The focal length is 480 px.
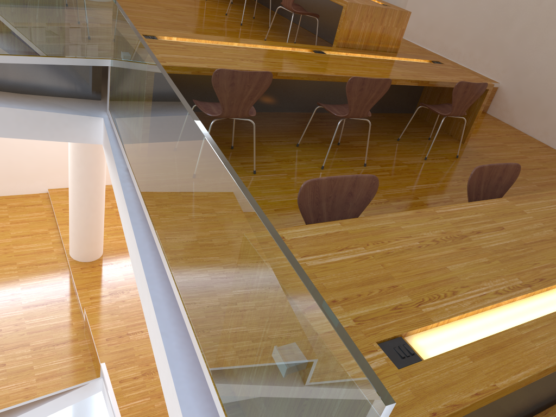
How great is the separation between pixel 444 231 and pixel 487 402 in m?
0.76

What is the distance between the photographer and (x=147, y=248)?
265cm

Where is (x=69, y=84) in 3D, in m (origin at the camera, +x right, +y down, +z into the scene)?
(-1.55, -0.92, 3.56)

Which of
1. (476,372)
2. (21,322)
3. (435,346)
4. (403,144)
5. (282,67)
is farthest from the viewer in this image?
(21,322)

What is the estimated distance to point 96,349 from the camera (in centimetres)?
511

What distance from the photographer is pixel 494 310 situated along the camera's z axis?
153cm

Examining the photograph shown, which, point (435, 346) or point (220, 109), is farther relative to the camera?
point (220, 109)

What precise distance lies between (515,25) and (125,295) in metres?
5.63

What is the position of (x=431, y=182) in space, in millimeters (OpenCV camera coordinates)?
(1189, -200, 3732)

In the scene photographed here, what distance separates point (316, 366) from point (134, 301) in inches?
201

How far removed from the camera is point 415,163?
400 centimetres

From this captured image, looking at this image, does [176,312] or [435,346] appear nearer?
[435,346]

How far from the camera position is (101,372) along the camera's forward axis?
5060 millimetres

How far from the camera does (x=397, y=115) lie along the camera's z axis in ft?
16.4

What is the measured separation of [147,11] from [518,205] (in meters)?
4.07

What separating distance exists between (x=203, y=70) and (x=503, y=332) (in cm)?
225

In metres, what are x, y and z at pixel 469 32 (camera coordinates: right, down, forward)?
(2.38, -2.18, 5.97)

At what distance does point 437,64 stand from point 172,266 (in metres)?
3.52

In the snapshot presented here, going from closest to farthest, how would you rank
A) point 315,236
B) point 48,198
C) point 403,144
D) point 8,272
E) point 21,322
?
point 315,236
point 403,144
point 21,322
point 8,272
point 48,198

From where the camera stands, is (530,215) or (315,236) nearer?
(315,236)

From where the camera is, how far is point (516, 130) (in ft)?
18.0

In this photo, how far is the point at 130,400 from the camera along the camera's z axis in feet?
15.4

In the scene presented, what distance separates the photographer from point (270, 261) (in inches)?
51.0
